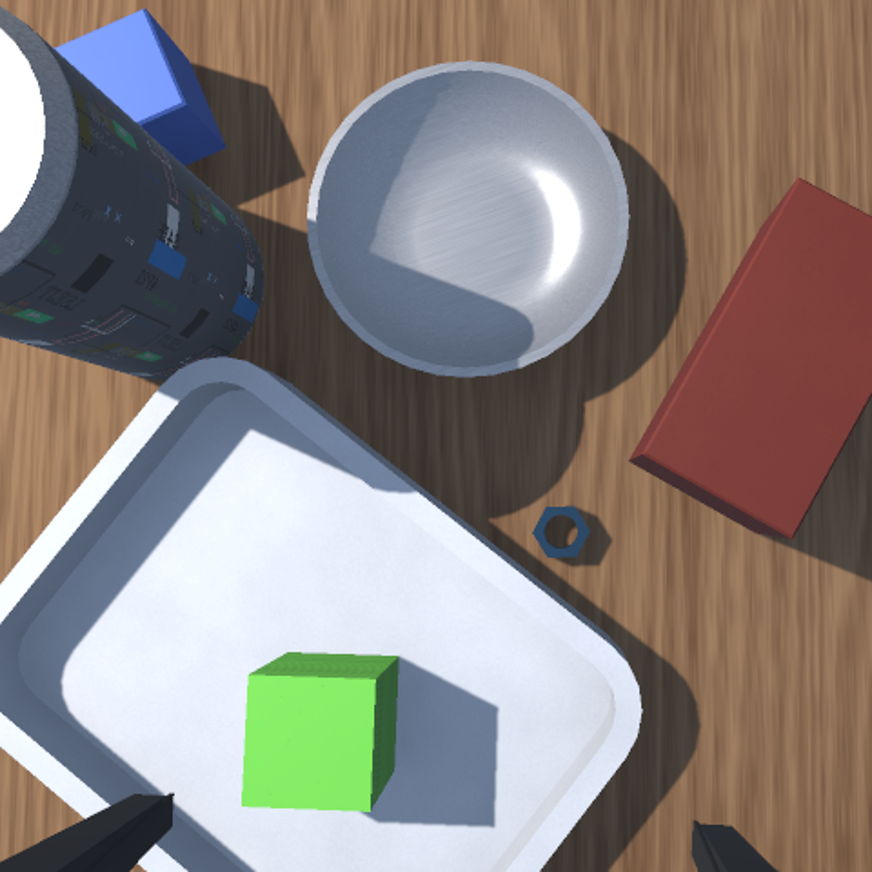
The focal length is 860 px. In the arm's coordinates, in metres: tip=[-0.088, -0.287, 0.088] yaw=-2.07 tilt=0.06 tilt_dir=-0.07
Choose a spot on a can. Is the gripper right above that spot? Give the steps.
Can: at (82, 215)
Where the gripper would land: (491, 668)
Gap right in the picture ≈ -0.085 m
Gap up in the picture ≈ 0.110 m
Picture right, in the arm's axes = (cos(yaw), sin(yaw)) = (cos(-2.07), sin(-2.07)) = (-0.479, -0.878)
Picture up, in the arm's axes = (-sin(yaw), cos(yaw)) = (0.878, -0.479)
Move = gap right · picture right + gap up · picture up = -0.085 · (-0.479, -0.878) + 0.110 · (0.878, -0.479) = (0.137, 0.022) m
Goal = tip + move = (-0.088, -0.287) + (0.137, 0.022) = (0.049, -0.265) m
Distance to move = √(0.137² + 0.022²) = 0.139 m
Lined up (within 0.02 m)? 0.139 ≥ 0.02, so no
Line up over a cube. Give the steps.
Cube: at (320, 731)
Where the gripper would land: (491, 668)
Gap right in the picture ≈ -0.045 m
Gap up in the picture ≈ -0.013 m
Picture right, in the arm's axes = (cos(yaw), sin(yaw)) = (cos(-2.07), sin(-2.07)) = (-0.479, -0.878)
Picture up, in the arm's axes = (-sin(yaw), cos(yaw)) = (0.878, -0.479)
Move = gap right · picture right + gap up · picture up = -0.045 · (-0.479, -0.878) + (-0.013) · (0.878, -0.479) = (0.010, 0.046) m
Goal = tip + move = (-0.088, -0.287) + (0.010, 0.046) = (-0.078, -0.241) m
Distance to move = √(0.010² + 0.046²) = 0.047 m
Lined up already (within 0.02 m)? 0.047 ≥ 0.02, so no
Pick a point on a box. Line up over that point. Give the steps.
Box: at (789, 360)
Where the gripper would land: (491, 668)
Gap right in the picture ≈ 0.081 m
Gap up in the picture ≈ 0.096 m
Picture right, in the arm's axes = (cos(yaw), sin(yaw)) = (cos(-2.07), sin(-2.07)) = (-0.479, -0.878)
Picture up, in the arm's axes = (-sin(yaw), cos(yaw)) = (0.878, -0.479)
Move = gap right · picture right + gap up · picture up = 0.081 · (-0.479, -0.878) + 0.096 · (0.878, -0.479) = (0.045, -0.117) m
Goal = tip + move = (-0.088, -0.287) + (0.045, -0.117) = (-0.043, -0.404) m
Distance to move = √(0.045² + (-0.117)²) = 0.125 m
Lined up already (within 0.02 m)? 0.125 ≥ 0.02, so no
